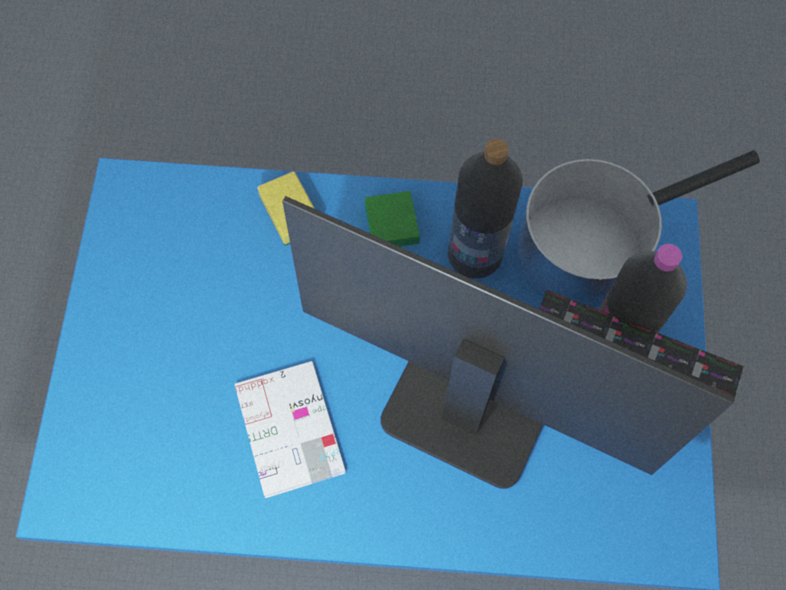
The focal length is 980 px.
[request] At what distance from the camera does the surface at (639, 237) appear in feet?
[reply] 5.1
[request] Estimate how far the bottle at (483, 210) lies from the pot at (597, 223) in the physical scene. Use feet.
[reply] 1.0
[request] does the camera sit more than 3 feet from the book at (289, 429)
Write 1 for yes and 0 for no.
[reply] 1
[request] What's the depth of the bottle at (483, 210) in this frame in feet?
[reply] 4.4
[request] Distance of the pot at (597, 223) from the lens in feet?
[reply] 5.1
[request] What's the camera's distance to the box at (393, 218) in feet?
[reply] 5.1
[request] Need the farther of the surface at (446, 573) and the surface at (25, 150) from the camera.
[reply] surface at (25, 150)
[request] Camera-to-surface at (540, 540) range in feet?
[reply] 4.5
